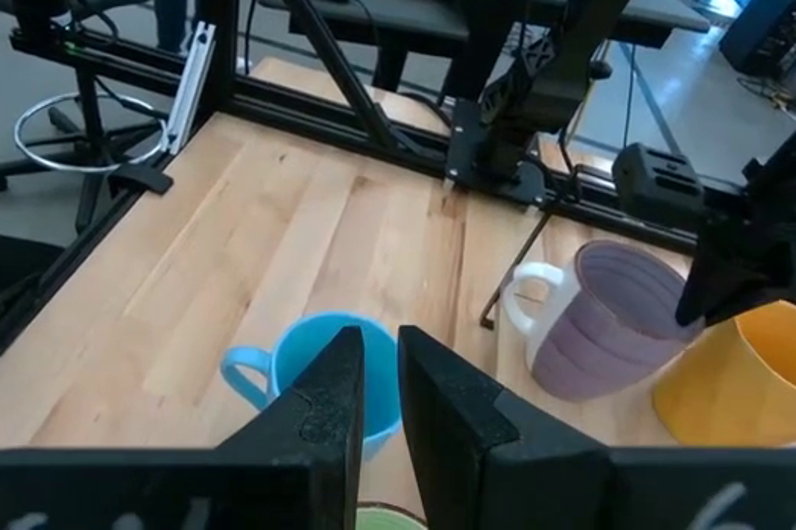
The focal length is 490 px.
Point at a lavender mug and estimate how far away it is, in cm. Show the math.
Pixel: (602, 340)
Opposite edges: (577, 253), (631, 385)
Apparent size = √((631 - 577)² + (385 - 253)²) = 143 px
True size ≈ 9.7 cm
Depth = focal length × true size / apparent size = 490 × 9.7 / 143 = 33.2 cm
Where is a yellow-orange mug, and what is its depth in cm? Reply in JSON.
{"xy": [752, 369], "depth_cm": 30.5}
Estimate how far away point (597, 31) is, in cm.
45.7
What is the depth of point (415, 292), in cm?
48.2
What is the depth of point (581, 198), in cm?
62.4
